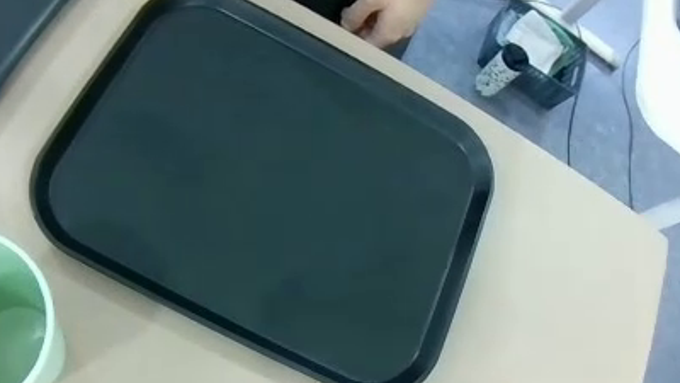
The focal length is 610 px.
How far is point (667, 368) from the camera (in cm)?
160.1
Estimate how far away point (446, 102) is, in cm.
55.4
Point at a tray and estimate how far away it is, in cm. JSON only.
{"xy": [237, 171], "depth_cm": 47.7}
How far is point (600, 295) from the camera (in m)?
0.55
